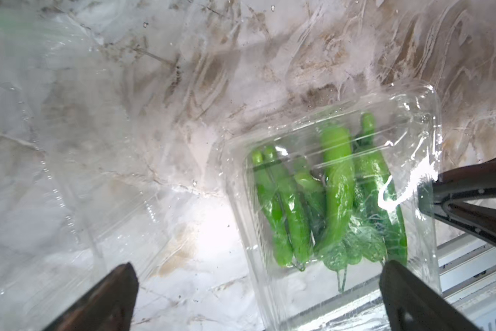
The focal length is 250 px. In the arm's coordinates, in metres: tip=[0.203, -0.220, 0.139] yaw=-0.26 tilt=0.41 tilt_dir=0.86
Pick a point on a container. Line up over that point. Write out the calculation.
Container: pixel (317, 310)
Going straight down, the gripper lands at: (233, 177)
Offset right in the picture ≈ 0.082 m
Offset up in the picture ≈ -0.132 m
Picture right, in the arm's axes = (cos(yaw), sin(yaw)) = (cos(-0.26), sin(-0.26)) = (0.966, -0.257)
Picture up, in the arm's axes = (-sin(yaw), cos(yaw)) = (0.257, 0.966)
Move = offset right · picture right + offset up · picture up = 0.082 · (0.966, -0.257) + (-0.132) · (0.257, 0.966) = (0.045, -0.149) m
Goal = tip + move = (0.203, -0.220) + (0.045, -0.149) = (0.248, -0.369) m
Length of the move = √(0.045² + (-0.149)²) = 0.156 m
Lined up already (within 0.02 m)? 0.156 ≥ 0.02, so no
